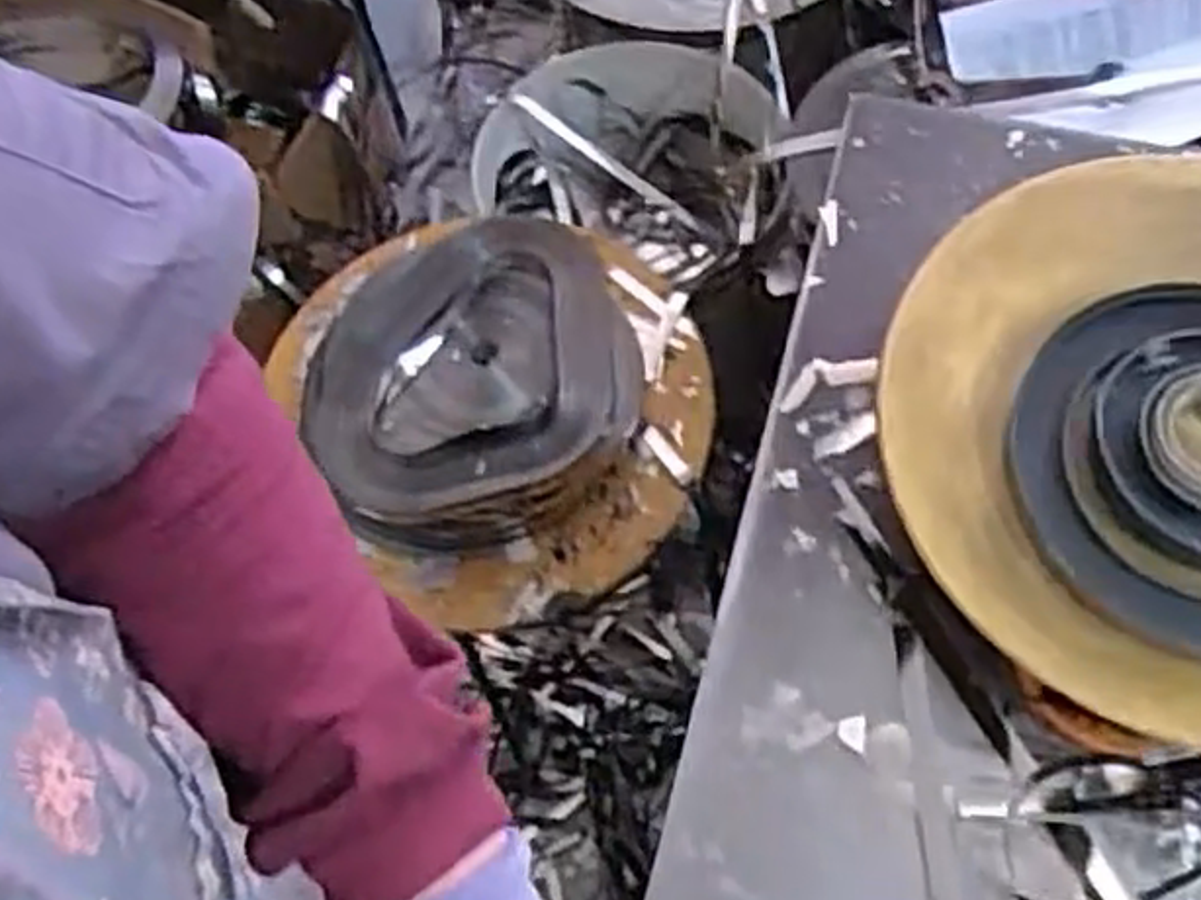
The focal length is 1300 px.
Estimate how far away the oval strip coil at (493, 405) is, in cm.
95.2
